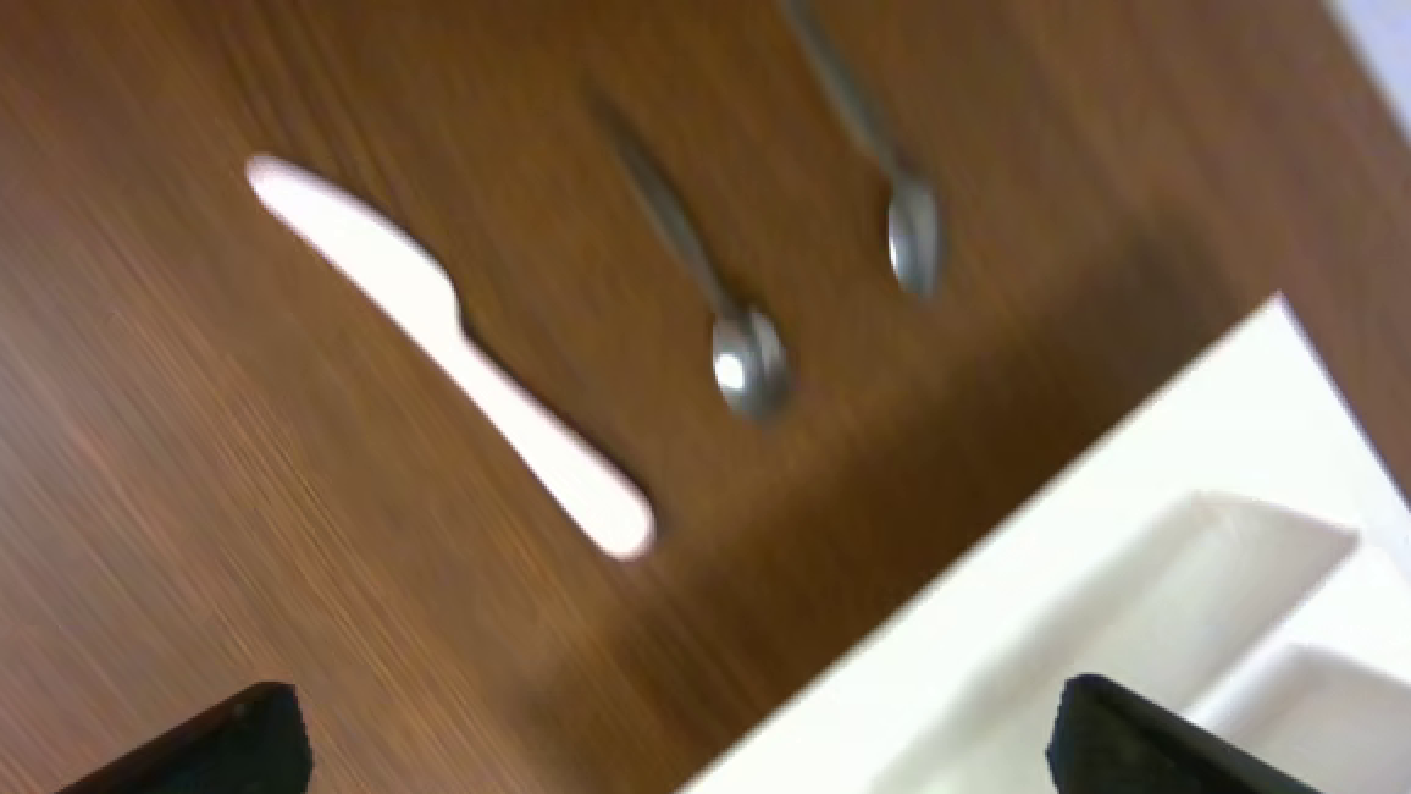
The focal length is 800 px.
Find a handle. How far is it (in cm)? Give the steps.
Location: (594, 489)
Edges: (460, 344), (645, 549)
Span in the image = √((645 − 460)² + (549 − 344)²) = 276 px
Actual span ≈ 9.5 cm
Depth = focal length × actual span / span in the image = 800 × 9.5 / 276 = 27.5 cm
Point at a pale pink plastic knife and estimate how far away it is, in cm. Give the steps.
Location: (382, 260)
Edges: (277, 159), (651, 541)
Span in the image = √((651 − 277)² + (541 − 159)²) = 535 px
Actual span ≈ 18.0 cm
Depth = focal length × actual span / span in the image = 800 × 18.0 / 535 = 26.9 cm
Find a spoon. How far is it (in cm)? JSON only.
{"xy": [914, 203], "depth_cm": 30.1}
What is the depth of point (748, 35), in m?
0.301
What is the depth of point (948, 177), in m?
0.315
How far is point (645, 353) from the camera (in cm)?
28.5
